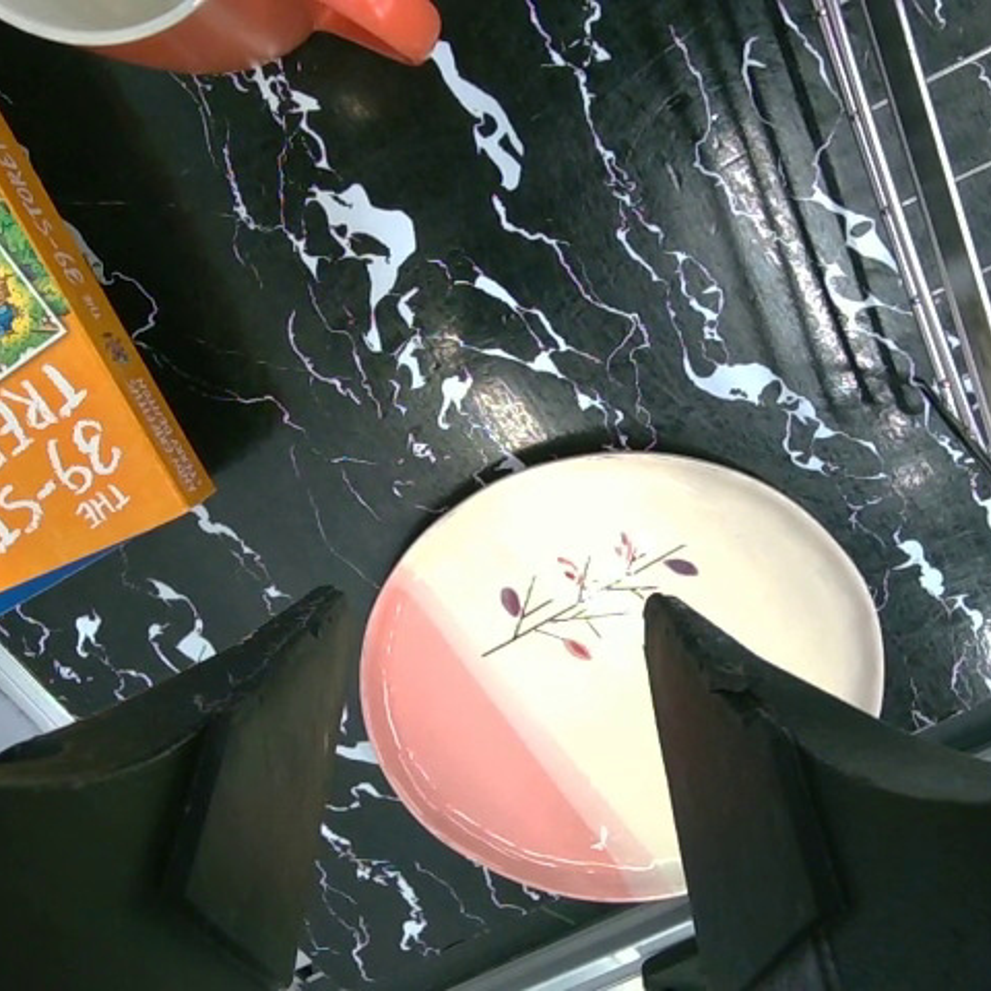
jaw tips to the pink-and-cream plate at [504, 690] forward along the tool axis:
3 in.
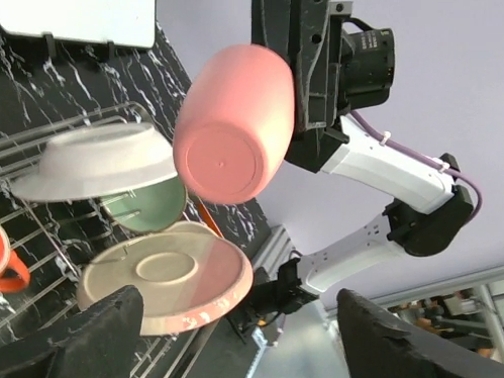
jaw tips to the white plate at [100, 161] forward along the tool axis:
9 in.
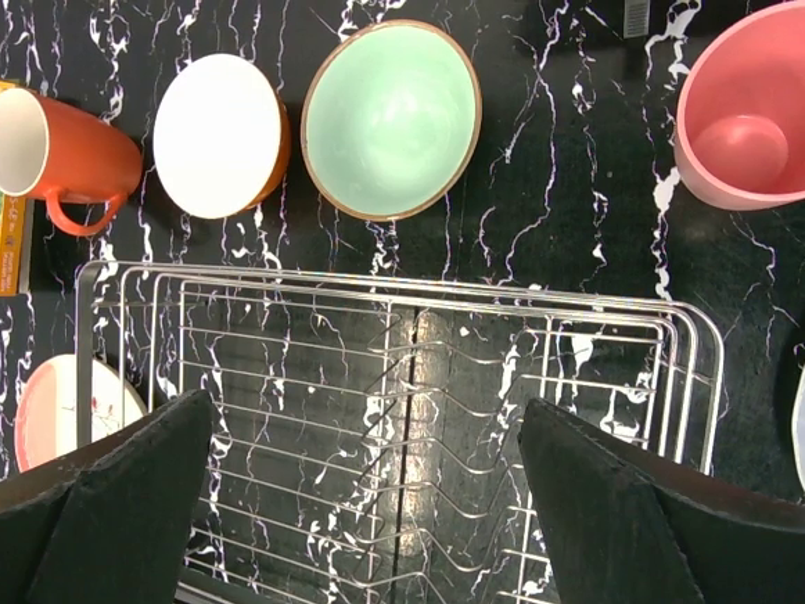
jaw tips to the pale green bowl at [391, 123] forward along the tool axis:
11 in.
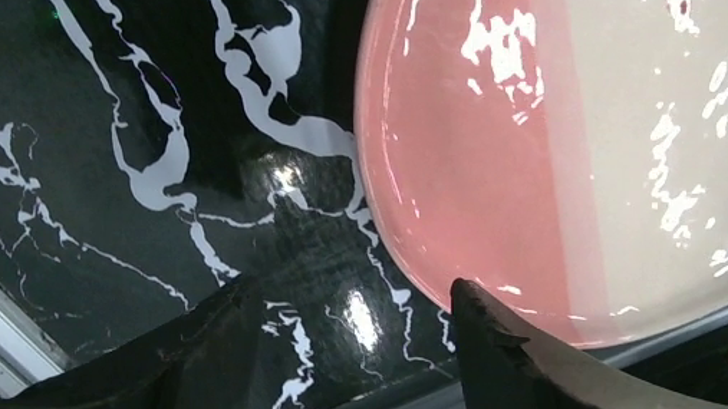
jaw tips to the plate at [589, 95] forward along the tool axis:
2 in.
